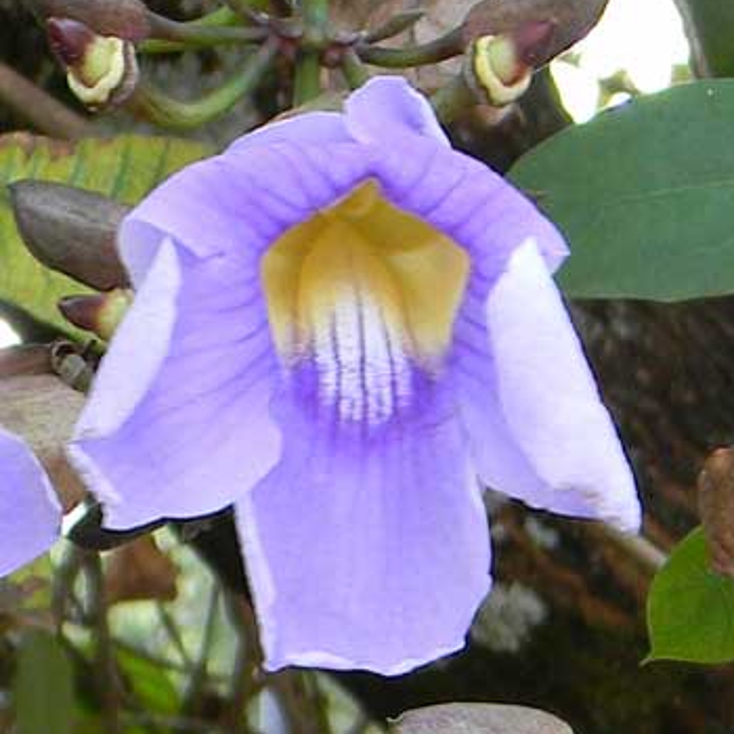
The purple trumpet flower @ (349, 376) less wide than 4.8 cm? Yes or no?
Answer: No.
